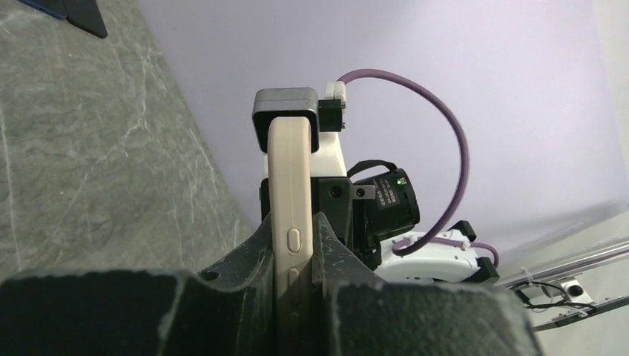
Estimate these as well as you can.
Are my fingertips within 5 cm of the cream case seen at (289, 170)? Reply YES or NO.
NO
